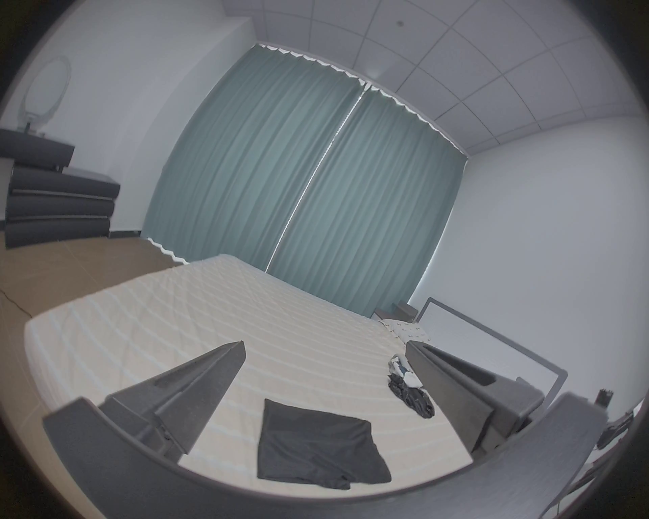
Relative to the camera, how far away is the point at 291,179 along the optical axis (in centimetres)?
164.8

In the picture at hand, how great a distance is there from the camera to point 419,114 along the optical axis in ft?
5.381

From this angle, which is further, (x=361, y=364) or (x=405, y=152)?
(x=405, y=152)

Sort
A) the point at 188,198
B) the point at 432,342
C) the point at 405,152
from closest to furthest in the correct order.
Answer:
the point at 432,342
the point at 188,198
the point at 405,152

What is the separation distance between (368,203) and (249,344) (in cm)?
168.4

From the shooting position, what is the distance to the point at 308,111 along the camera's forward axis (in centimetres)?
153.9

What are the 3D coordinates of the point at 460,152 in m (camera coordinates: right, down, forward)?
(1.899, -1.489, 1.798)

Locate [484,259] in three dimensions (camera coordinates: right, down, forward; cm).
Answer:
(145.7, -0.2, 123.5)

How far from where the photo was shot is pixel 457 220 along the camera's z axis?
174.7 centimetres

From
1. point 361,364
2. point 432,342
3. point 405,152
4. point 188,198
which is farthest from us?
point 405,152

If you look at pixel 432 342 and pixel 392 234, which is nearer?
pixel 432 342

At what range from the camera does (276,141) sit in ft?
5.129

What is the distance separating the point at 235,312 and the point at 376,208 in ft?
5.399

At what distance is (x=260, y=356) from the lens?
54.3cm

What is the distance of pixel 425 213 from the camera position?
6.137 feet

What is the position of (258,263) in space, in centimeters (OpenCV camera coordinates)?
(-66.9, 4.3, 174.2)

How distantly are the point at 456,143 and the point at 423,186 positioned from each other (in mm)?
932

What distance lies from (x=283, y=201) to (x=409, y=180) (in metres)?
1.425

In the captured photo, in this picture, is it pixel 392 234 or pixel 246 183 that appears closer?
pixel 246 183

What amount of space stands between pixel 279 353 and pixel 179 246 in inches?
71.15

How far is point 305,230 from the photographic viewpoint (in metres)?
1.754

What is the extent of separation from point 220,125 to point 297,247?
1.628 meters

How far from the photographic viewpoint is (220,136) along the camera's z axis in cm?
147.1
